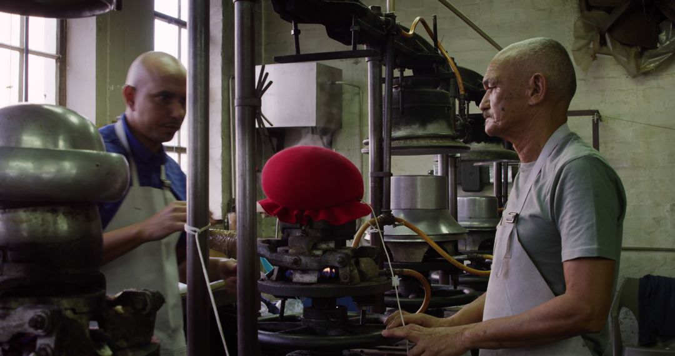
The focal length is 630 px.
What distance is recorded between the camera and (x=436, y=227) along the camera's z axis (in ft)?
7.70

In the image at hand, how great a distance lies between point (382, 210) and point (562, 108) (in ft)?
2.61

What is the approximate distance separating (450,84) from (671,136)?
3795 millimetres

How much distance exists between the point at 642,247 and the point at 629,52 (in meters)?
1.73

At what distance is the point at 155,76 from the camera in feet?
5.38

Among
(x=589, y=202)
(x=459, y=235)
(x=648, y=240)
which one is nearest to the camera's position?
(x=589, y=202)

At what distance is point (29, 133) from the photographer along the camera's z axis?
742mm

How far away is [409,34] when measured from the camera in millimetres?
2301

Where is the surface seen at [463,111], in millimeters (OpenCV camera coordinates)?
(556, -294, 2773)

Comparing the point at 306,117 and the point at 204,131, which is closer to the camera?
the point at 204,131

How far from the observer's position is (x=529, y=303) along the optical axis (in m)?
1.33

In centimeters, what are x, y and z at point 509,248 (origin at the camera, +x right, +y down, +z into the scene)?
(38, 15, 138)

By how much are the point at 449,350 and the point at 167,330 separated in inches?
30.7

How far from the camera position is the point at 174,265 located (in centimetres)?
174

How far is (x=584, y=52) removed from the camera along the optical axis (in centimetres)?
566

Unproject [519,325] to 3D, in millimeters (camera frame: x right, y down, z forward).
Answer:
(369, 299, 1275)

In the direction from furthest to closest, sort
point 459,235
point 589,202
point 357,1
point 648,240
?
point 648,240
point 459,235
point 357,1
point 589,202

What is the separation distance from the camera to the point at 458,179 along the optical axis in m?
6.05

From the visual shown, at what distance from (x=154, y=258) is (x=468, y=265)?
77.7 inches

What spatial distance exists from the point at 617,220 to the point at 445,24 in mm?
5002

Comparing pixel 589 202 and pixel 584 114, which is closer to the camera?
pixel 589 202

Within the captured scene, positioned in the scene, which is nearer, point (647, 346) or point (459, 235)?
point (459, 235)

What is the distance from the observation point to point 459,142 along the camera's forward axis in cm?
222
